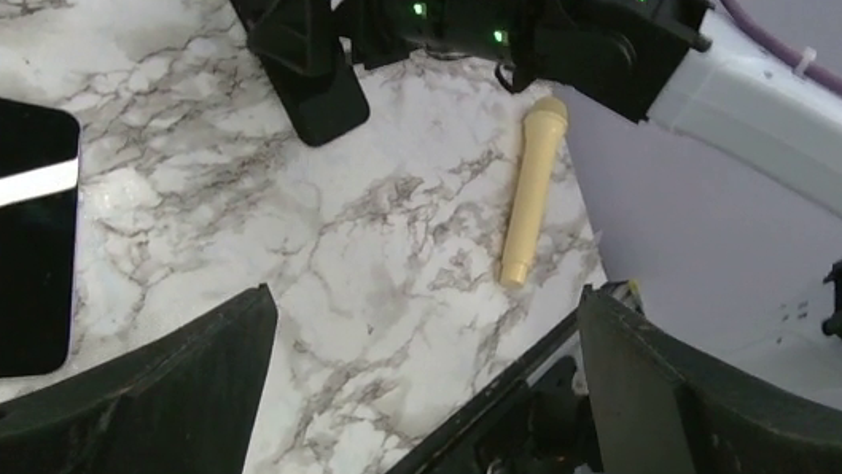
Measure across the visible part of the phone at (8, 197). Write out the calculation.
True size ≈ 14.3 cm
Edge pixels: (8, 101), (8, 376)
Size in the image = 376 - 101 = 275 px
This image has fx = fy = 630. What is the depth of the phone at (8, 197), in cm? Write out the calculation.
Distance from the camera = focal length * true size / size in the image = 630 * 14.3 / 275 = 32.8 cm
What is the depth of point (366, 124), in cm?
54.1
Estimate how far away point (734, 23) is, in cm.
35.3
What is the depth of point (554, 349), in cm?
70.6
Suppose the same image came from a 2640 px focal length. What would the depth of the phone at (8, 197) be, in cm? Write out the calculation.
Distance from the camera = focal length * true size / size in the image = 2640 * 14.3 / 275 = 137.3 cm
